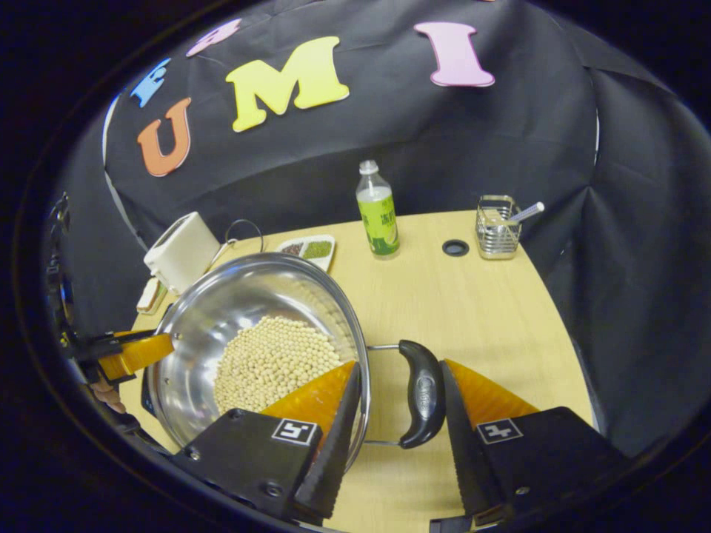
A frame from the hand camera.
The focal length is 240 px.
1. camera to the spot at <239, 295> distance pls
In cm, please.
26 cm
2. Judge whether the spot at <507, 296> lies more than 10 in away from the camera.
yes
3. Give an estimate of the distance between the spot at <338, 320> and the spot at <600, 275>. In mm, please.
884 mm
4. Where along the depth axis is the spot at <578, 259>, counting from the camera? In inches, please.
24 in
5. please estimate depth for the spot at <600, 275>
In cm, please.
49 cm
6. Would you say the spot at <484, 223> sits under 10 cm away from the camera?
no
